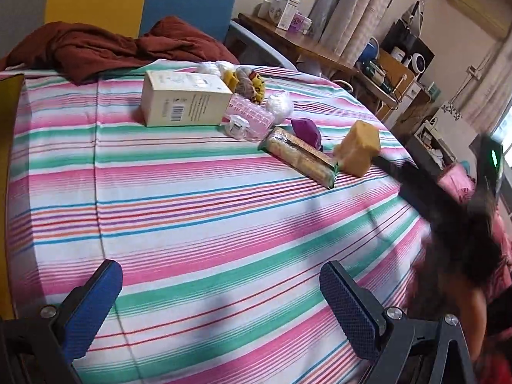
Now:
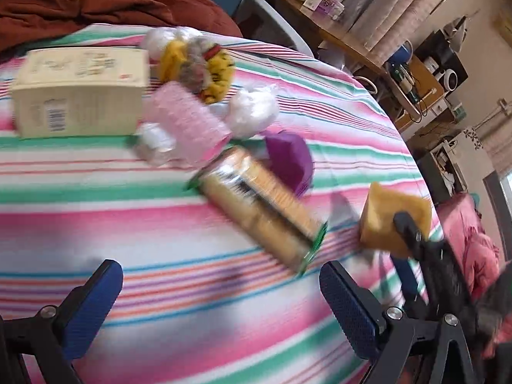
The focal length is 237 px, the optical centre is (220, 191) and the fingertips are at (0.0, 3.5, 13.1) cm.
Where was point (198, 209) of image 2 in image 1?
[268, 158]
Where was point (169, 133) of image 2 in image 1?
[245, 119]
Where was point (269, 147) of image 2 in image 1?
[293, 127]
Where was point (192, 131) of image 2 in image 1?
[256, 118]
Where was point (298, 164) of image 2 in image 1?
[313, 132]
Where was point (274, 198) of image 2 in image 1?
[306, 148]
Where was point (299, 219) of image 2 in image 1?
[323, 157]
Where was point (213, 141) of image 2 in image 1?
[267, 123]
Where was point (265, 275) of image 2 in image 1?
[313, 189]
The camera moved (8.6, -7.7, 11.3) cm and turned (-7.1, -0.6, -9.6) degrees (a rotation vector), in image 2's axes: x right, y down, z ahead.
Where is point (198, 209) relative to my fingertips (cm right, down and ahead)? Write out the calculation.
Same point in image 1: (268, 158)
Lens distortion: small
Corrected for the turn = (268, 158) rotated by (7.1, 0.6, 9.6) degrees = (279, 136)
Disparity in x = 279 - 198 = 81 px
Pixels from centre = 279 - 220 = 59 px
Depth = (focal length × move right - pixels from centre × move ahead) / disparity = (237 × 8.6 - 59 × 11.3) / 81 = (2038.2 - 666.7) / 81 = 1371.5 / 81 = 16.9 cm
Right of the camera = (x - centre x) × depth / focal length = (198 - 220) × 16.9 / 237 = -1.6 cm
Down from the camera = (y - centre y) × depth / focal length = (209 - 191) × 16.9 / 237 = 1.3 cm
Offset = (right, down, depth) - fingertips = (-1.6, 1.3, 16.9) - (0.0, 3.5, 13.1) = (-1.6, -2.2, 3.8) cm
Between the fingers? no
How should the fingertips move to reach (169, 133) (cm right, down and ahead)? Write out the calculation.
Same point in image 1: (245, 119)
Lens distortion: small
Corrected for the turn = (245, 119) rotated by (7.1, 0.6, 9.6) degrees = (263, 91)
Disparity in x = 263 - 169 = 94 px
Pixels from centre = 263 - 220 = 43 px
Depth = (focal length × move right - pixels from centre × move ahead) / disparity = (237 × 8.6 - 43 × 11.3) / 94 = (2038.2 - 485.9) / 94 = 1552.3 / 94 = 16.5 cm
Right of the camera ≈ -3.7 cm
Down from the camera ≈ -4.2 cm
Offset = (right, down, depth) - fingertips = (-3.7, -4.2, 16.5) - (0.0, 3.5, 13.1) = (-3.7, -7.7, 3.4) cm
Between the fingers? no
